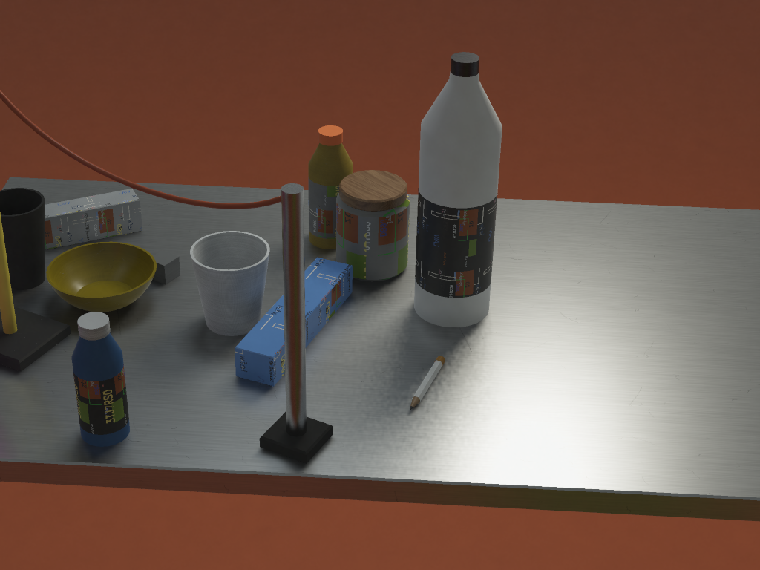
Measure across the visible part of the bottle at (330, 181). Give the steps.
Real size ≈ 15.6 cm
Edge pixels: (330, 125), (330, 249)
Size in pixels = 249 - 125 = 124 px
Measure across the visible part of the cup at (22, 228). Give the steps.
Real size ≈ 12.0 cm
Edge pixels: (21, 187), (24, 289)
Size in pixels = sqrt((24 - 21)^2 + (289 - 187)^2) = 102 px
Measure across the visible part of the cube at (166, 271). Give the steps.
Real size ≈ 3.8 cm
Edge pixels: (166, 283), (167, 252)
Size in pixels = sqrt((167 - 166)^2 + (283 - 252)^2) = 31 px
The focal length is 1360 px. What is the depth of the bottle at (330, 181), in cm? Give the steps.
Distance from the camera = focal length * real size / size in pixels = 1360 * 15.6 / 124 = 171.1 cm
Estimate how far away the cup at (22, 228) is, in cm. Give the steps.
Distance from the camera = focal length * real size / size in pixels = 1360 * 12.0 / 102 = 160.0 cm
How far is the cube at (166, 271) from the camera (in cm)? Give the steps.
Distance from the camera = focal length * real size / size in pixels = 1360 * 3.8 / 31 = 166.7 cm
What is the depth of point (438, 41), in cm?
459.6
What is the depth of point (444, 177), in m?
1.454
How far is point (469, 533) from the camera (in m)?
2.519
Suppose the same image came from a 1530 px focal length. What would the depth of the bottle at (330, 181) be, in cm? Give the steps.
Distance from the camera = focal length * real size / size in pixels = 1530 * 15.6 / 124 = 192.5 cm
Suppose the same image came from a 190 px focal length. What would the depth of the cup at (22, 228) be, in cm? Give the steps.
Distance from the camera = focal length * real size / size in pixels = 190 * 12.0 / 102 = 22.4 cm
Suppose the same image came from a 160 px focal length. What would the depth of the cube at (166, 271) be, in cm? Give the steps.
Distance from the camera = focal length * real size / size in pixels = 160 * 3.8 / 31 = 19.6 cm
